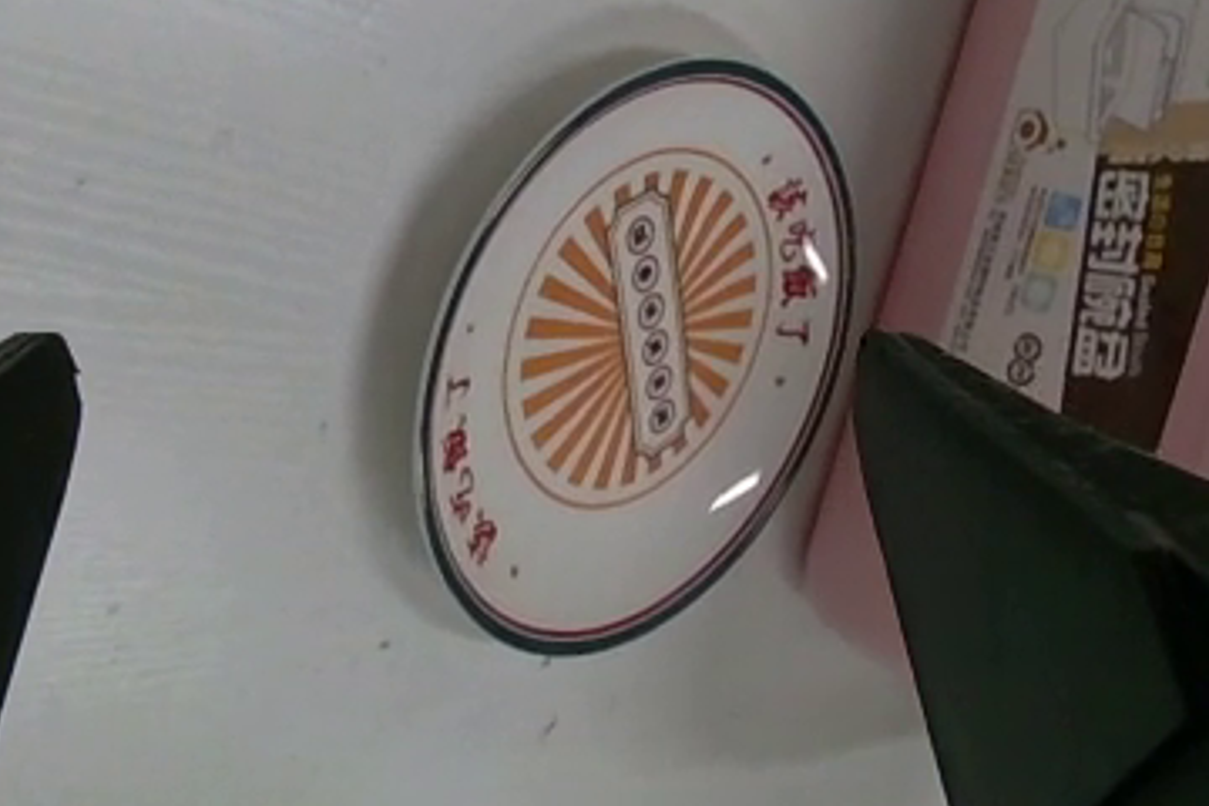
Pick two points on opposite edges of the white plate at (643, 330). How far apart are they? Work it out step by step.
True size ≈ 17.7 cm
Edge pixels: (497, 635), (775, 80)
Size in pixels = √((775 - 497)² + (635 - 80)²) = 621 px
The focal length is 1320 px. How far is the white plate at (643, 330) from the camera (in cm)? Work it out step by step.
Depth = focal length × true size / size in pixels = 1320 × 17.7 / 621 = 37.6 cm
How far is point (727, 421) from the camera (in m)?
0.43
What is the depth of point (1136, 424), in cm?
39.5
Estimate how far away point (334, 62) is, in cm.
30.0
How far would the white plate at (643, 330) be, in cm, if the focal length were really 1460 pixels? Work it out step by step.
Depth = focal length × true size / size in pixels = 1460 × 17.7 / 621 = 41.6 cm
